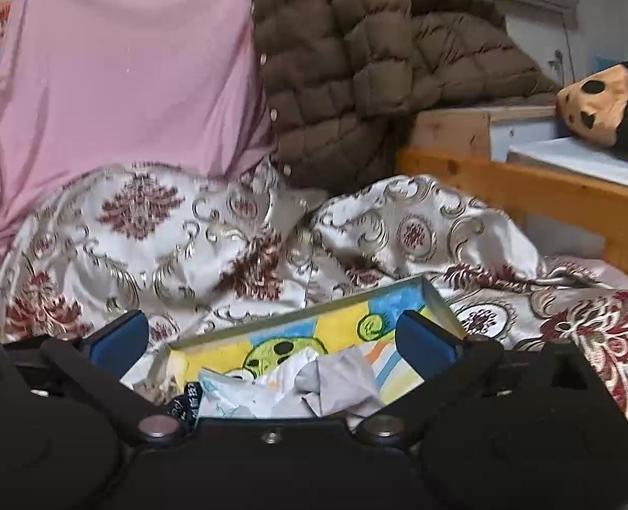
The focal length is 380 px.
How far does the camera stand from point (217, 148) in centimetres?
103.1

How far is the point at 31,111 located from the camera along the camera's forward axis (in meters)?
0.802

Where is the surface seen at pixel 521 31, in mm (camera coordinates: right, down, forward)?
(996, -1000, 1353)

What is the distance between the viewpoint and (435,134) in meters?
0.645

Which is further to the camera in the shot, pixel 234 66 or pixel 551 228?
pixel 234 66

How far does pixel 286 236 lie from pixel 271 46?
1.537 feet

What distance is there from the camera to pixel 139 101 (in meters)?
0.938

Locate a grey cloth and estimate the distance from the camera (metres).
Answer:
(332, 383), 0.279 metres

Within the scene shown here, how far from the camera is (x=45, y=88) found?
0.829m

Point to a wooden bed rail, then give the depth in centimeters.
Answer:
(532, 185), 43.0 centimeters

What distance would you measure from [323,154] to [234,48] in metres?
0.524

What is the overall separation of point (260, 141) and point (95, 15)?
664 millimetres

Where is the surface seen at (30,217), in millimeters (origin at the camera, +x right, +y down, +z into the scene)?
(-626, -76, 673)

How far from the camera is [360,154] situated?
741 millimetres

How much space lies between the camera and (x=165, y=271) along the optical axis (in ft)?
1.915

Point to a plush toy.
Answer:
(599, 109)

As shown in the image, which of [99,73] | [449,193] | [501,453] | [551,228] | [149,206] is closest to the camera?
[501,453]

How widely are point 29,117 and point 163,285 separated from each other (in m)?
0.738

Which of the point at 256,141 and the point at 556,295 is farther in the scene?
the point at 256,141

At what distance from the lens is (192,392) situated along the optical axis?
0.980 ft
